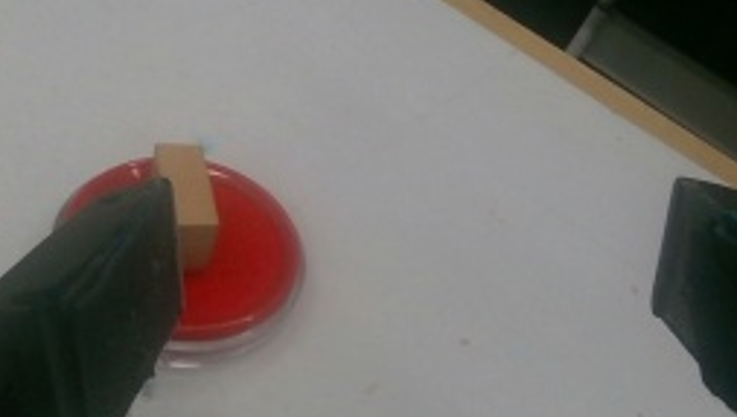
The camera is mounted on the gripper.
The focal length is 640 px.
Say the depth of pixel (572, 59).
~0.523 m.
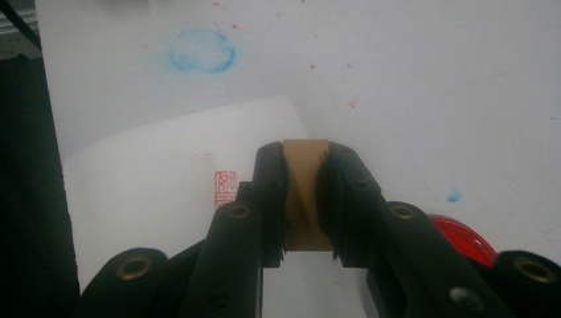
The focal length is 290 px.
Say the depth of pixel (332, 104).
~0.213 m.
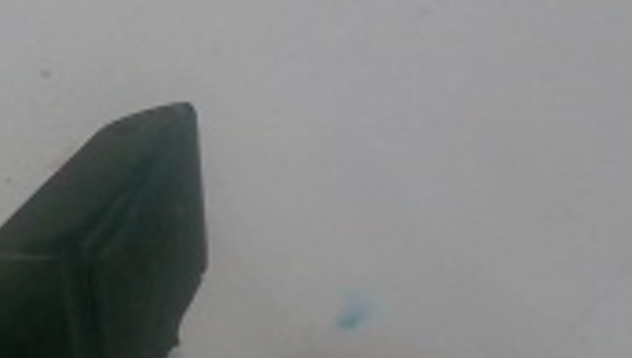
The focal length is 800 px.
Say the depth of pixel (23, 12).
~0.275 m.
